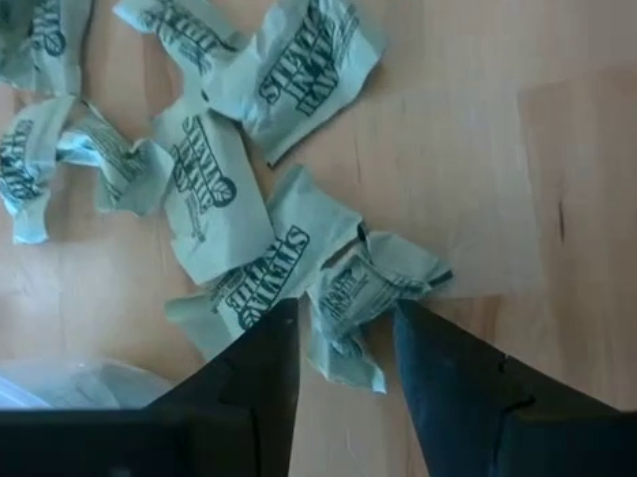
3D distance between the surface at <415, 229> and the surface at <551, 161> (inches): 1.4
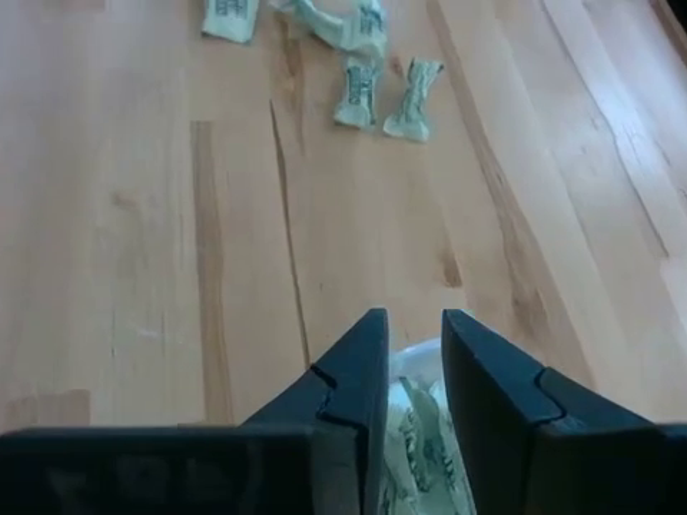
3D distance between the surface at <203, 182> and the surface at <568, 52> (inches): 11.2
